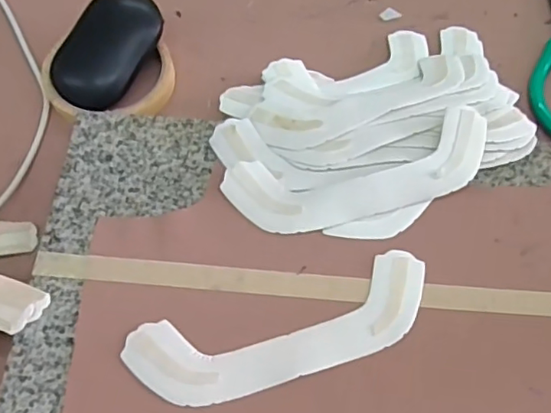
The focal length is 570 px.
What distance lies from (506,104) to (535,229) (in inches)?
3.67

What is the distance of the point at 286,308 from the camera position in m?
0.330

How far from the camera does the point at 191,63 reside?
43.9 centimetres

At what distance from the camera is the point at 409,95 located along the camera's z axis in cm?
37.6

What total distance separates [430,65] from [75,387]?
1.027 feet

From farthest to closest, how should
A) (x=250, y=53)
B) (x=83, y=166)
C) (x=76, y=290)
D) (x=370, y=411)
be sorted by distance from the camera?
(x=250, y=53) > (x=83, y=166) > (x=76, y=290) > (x=370, y=411)

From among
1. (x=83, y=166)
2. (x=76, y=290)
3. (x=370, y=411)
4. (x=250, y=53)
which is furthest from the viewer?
(x=250, y=53)

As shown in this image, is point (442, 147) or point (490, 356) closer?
point (490, 356)

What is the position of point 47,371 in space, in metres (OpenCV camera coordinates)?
(-0.120, 0.088, 0.322)

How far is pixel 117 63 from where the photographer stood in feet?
1.349

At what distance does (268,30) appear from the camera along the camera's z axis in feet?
1.500

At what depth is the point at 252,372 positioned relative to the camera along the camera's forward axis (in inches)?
12.36

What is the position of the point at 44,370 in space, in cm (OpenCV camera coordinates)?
(-12.2, 8.7, 32.2)

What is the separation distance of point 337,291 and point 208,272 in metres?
0.076

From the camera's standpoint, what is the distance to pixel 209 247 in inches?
13.71

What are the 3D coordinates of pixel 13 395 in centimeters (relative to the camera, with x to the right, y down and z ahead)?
(-13.5, 9.9, 31.6)

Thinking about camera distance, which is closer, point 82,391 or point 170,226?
point 82,391

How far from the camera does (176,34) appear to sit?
45.0 cm

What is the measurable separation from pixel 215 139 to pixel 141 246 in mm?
83

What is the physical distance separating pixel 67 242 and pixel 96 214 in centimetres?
2.3

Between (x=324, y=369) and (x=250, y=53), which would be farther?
(x=250, y=53)

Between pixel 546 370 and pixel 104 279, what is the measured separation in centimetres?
25.5

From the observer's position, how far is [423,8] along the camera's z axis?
45.6 centimetres
